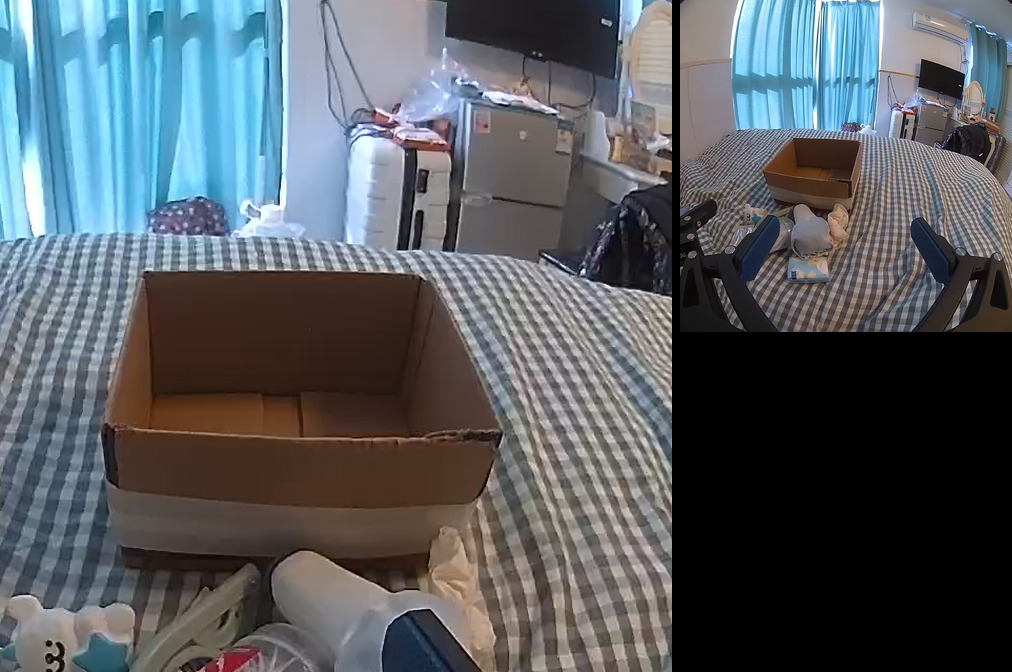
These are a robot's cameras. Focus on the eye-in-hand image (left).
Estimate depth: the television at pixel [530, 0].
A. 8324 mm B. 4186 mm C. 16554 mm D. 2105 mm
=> D. 2105 mm
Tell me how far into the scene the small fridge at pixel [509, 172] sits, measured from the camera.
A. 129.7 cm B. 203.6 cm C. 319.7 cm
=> B. 203.6 cm
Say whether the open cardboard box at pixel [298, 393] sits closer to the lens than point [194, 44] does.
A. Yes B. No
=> A. Yes
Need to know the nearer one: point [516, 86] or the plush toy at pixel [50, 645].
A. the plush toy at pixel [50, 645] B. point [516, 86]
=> A. the plush toy at pixel [50, 645]
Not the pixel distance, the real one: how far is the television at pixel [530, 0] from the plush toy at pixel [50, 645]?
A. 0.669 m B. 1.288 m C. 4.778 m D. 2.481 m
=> D. 2.481 m
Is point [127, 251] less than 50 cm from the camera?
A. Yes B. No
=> B. No
